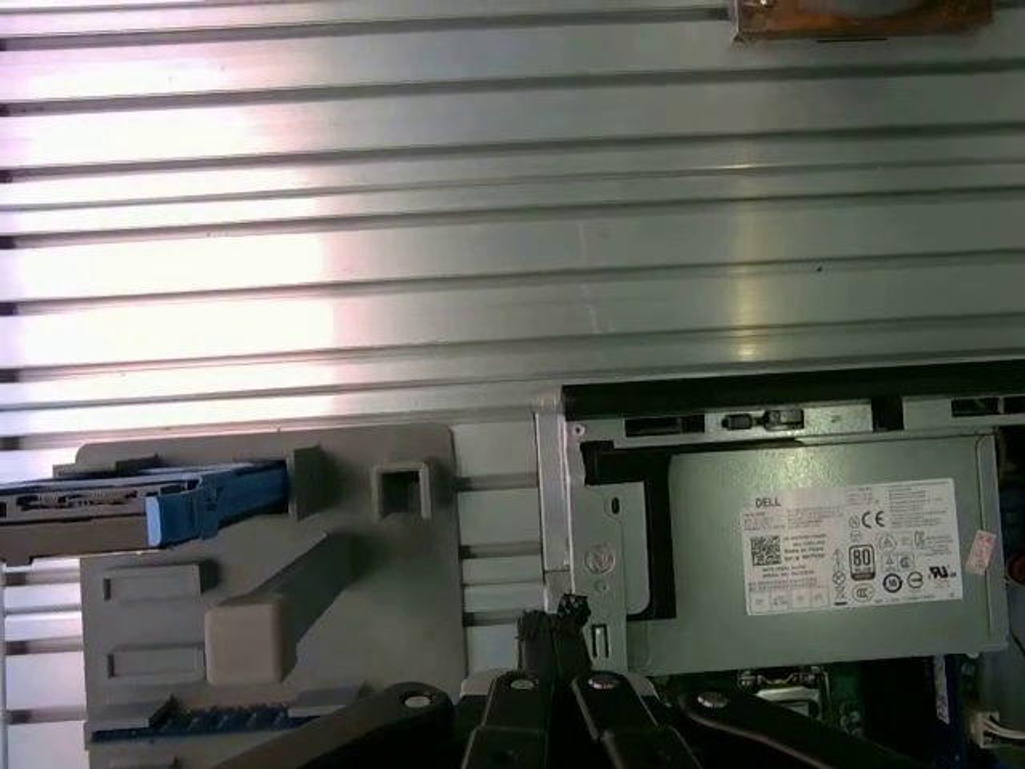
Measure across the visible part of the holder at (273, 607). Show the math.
Physical span ≈ 21.8 cm
Opposite edges: (82, 610), (462, 584)
Span in the image = √((462 - 82)² + (610 - 584)²) = 381 px
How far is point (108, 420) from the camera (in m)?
0.371
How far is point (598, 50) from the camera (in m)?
0.381
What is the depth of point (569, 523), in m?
0.207
